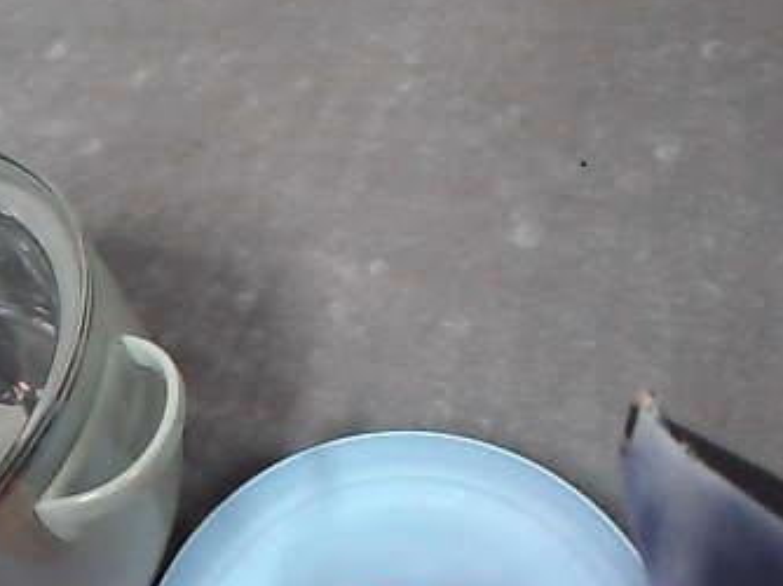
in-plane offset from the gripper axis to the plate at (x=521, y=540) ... right 10.4 centimetres and down 19.2 centimetres
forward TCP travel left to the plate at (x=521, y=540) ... 22.8 centimetres
